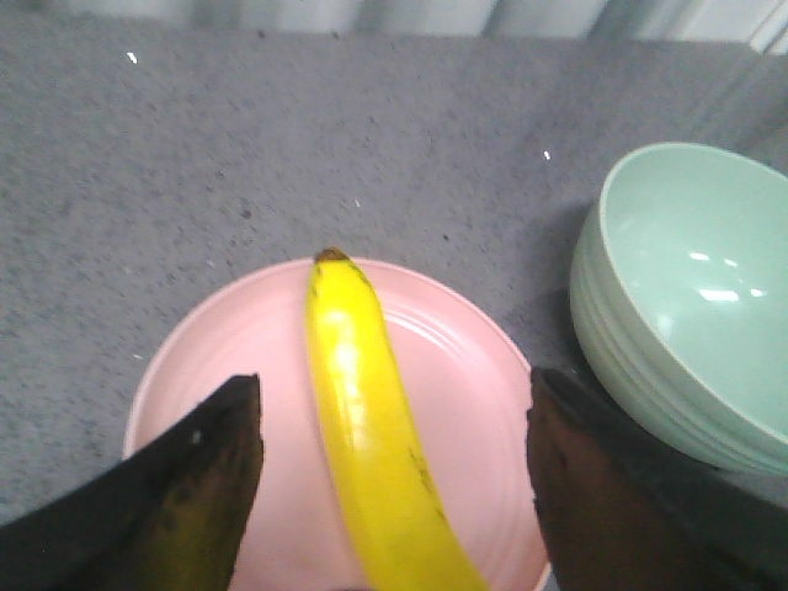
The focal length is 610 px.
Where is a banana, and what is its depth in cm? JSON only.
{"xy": [371, 431], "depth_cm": 23.2}
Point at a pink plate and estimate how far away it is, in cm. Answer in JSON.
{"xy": [474, 371], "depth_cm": 32.2}
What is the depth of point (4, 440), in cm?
25.2
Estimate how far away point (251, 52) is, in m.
0.446
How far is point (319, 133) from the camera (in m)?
0.417
